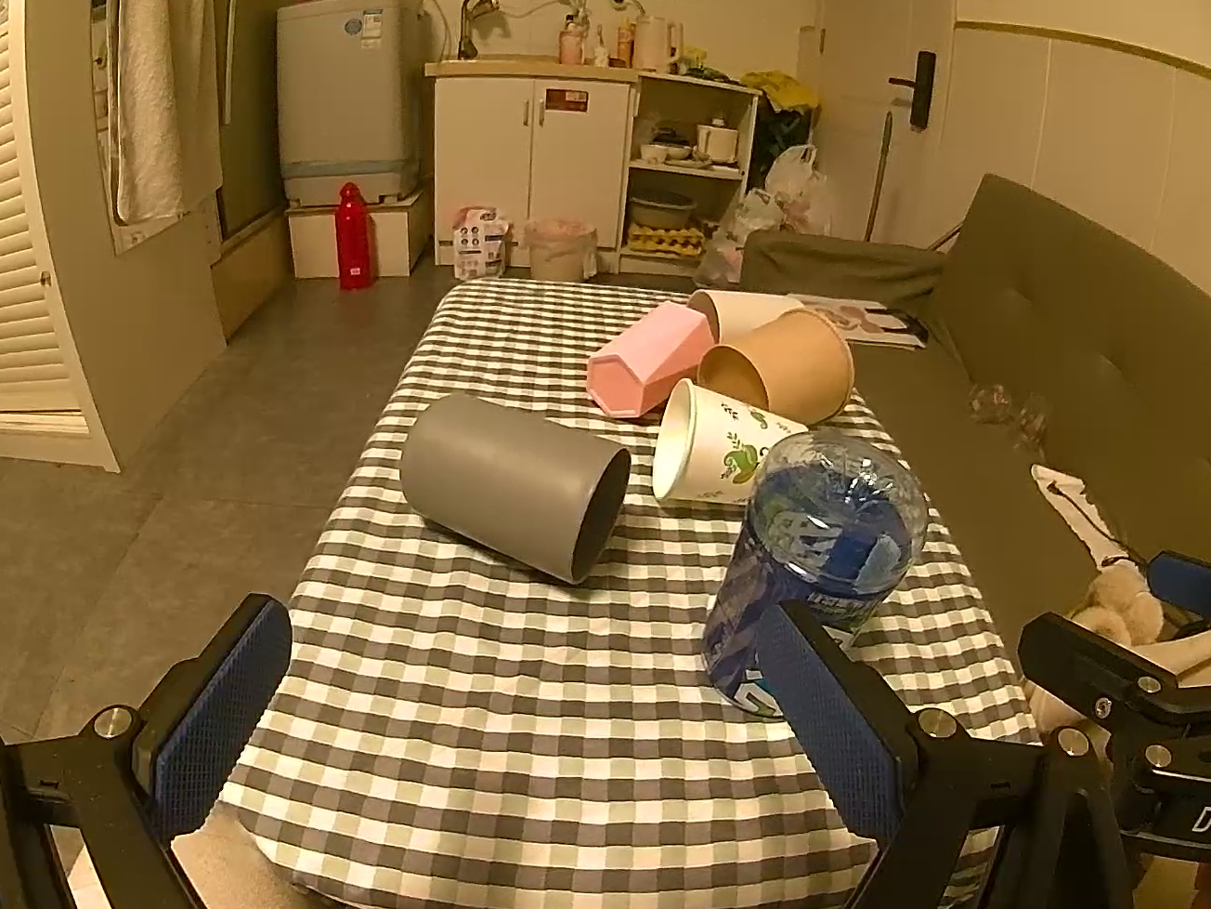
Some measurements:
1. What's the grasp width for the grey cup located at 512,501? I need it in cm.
Probably around 7 cm.
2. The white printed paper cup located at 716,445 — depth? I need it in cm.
Estimated at 29 cm.
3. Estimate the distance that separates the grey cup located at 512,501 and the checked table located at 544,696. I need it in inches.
Somewhere around 3 in.
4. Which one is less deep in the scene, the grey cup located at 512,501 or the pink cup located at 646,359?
The grey cup is nearer.
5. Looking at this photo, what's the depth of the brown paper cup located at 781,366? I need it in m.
Close to 0.34 m.
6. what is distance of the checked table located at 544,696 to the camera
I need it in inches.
Around 9 in.
